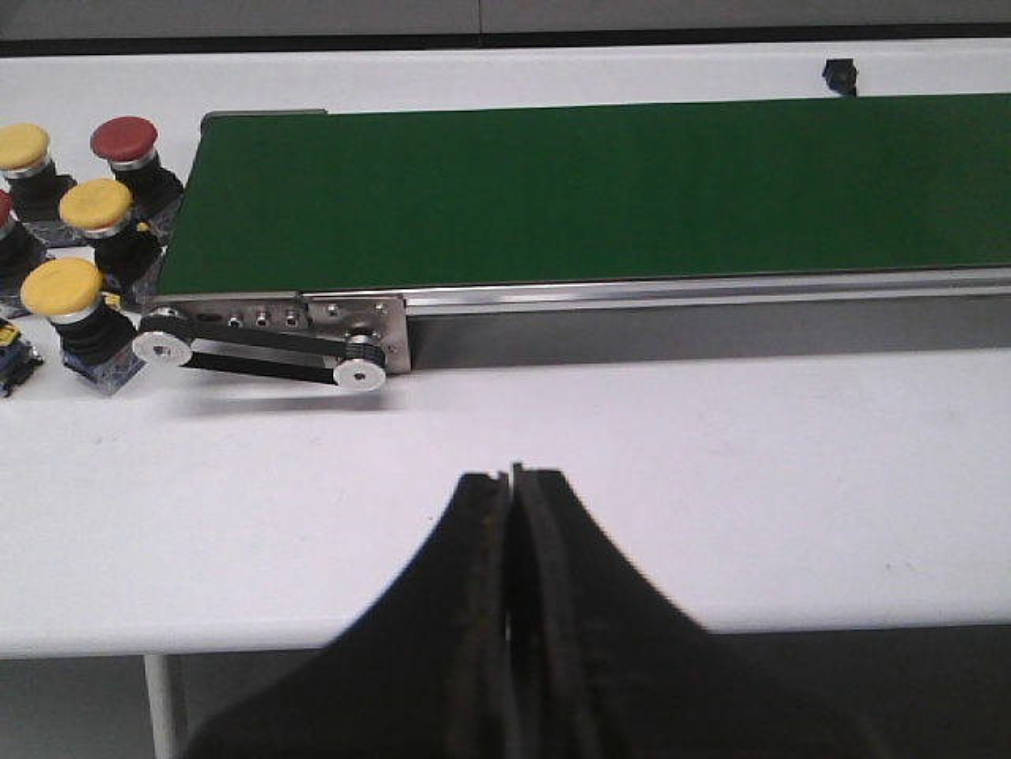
Q: I'm about to grab the red button at <125, 141>. How wide is it, in mm?
A: 38
Q: Depth to the green conveyor belt at <599, 184>, please. (Unit: mm)
A: 450
Q: i need the depth for the red button at <125, 141>
(Unit: mm)
A: 467
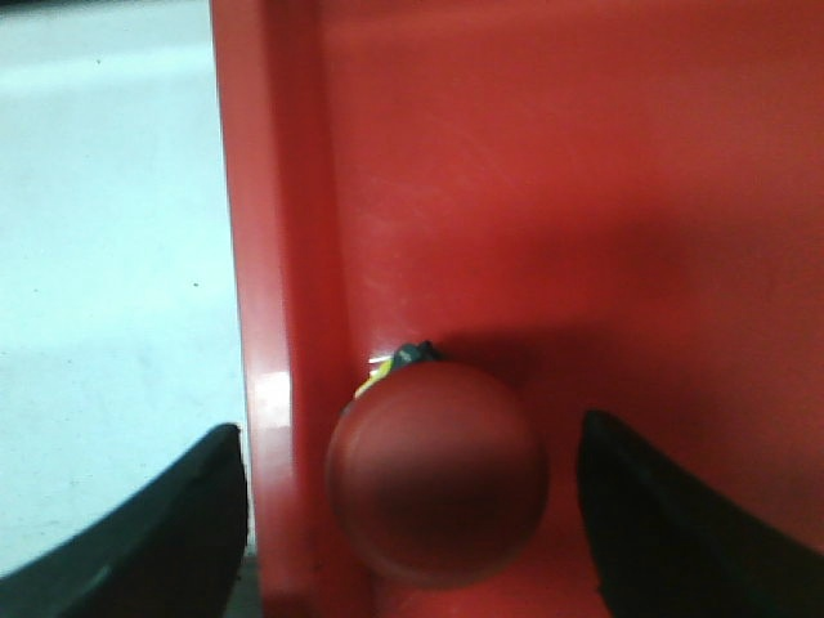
Q: Depth to the red button at <437, 478>, please. (Unit: mm)
A: 109
Q: i need the depth for the red tray at <580, 193>
(Unit: mm)
A: 184
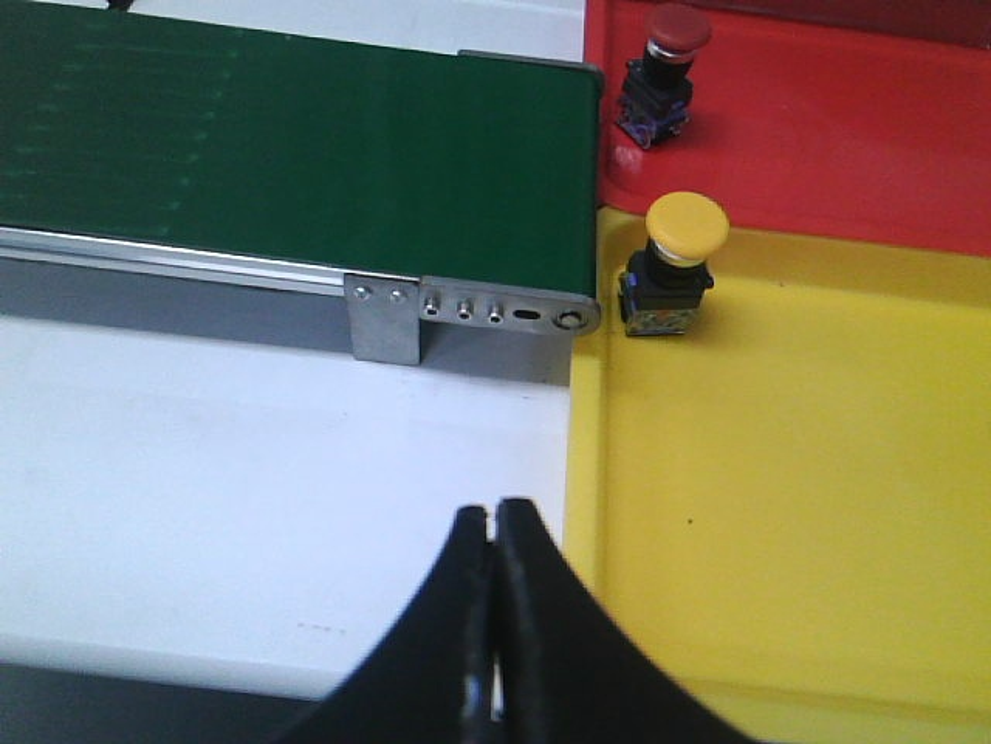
Q: Depth to the red button at <677, 30>, please. (Unit: mm)
A: 424
Q: i need the depth for the yellow button at <686, 228>
(Unit: mm)
A: 345
